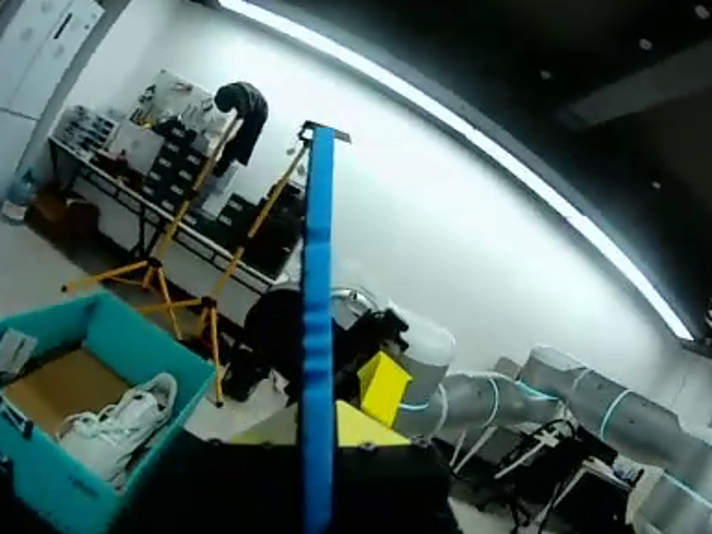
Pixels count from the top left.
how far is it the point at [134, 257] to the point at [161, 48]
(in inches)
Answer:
80.3 inches
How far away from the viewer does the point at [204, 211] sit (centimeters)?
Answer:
276.8 centimeters
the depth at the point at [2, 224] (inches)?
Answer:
78.9 inches
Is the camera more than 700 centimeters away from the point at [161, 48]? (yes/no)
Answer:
no
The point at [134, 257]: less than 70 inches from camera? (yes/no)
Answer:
no
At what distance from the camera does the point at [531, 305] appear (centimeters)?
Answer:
327.3 centimeters
